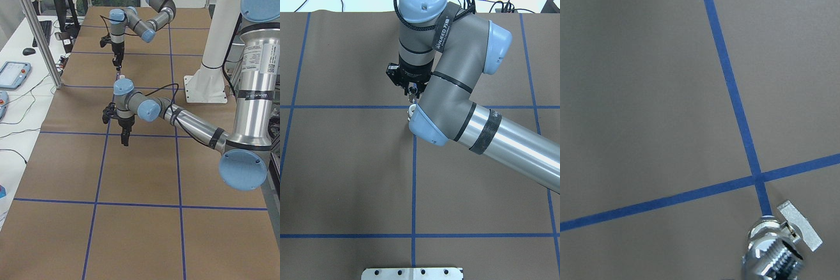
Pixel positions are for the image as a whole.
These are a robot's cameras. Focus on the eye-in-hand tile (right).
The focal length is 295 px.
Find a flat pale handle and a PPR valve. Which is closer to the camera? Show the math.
Flat pale handle: pixel (800, 225), depth ≈ 25.4 cm
PPR valve: pixel (776, 256), depth ≈ 17.0 cm
Comparison: 17.0 < 25.4
Closer: PPR valve
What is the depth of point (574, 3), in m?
0.332
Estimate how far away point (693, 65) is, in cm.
31.6
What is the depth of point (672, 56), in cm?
31.8
